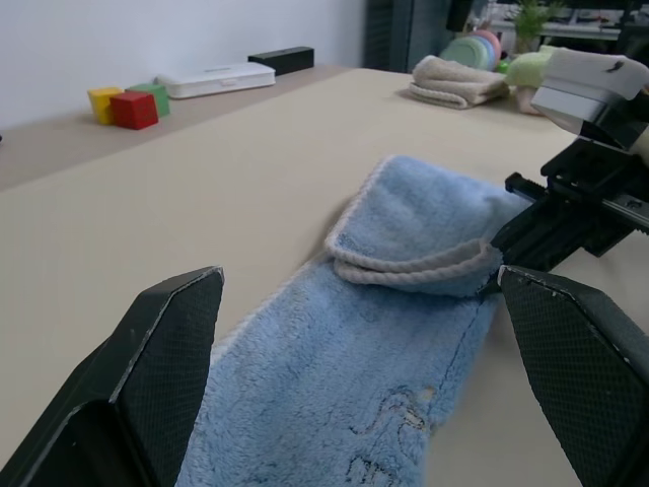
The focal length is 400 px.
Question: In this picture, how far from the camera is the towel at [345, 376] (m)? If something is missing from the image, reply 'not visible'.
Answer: 0.18

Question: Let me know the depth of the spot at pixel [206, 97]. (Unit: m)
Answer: 0.65

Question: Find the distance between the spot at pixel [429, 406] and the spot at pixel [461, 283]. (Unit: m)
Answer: 0.08

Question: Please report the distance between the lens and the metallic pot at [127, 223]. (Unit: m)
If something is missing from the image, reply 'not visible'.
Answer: not visible

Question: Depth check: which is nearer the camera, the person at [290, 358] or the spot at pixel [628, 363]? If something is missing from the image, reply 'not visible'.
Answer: not visible

